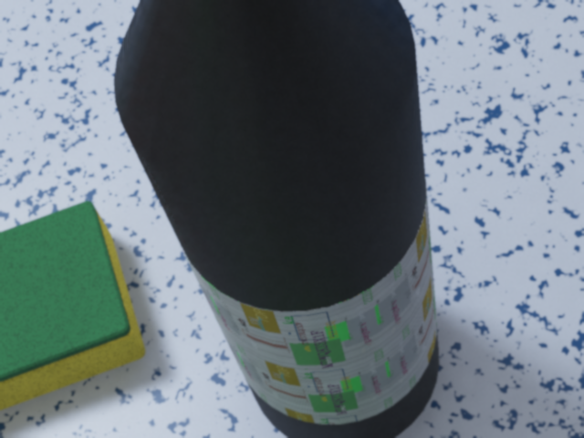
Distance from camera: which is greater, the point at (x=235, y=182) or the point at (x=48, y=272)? The point at (x=48, y=272) is the more distant one.
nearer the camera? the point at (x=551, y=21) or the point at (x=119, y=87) The closer one is the point at (x=119, y=87).
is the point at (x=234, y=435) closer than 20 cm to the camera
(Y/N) N
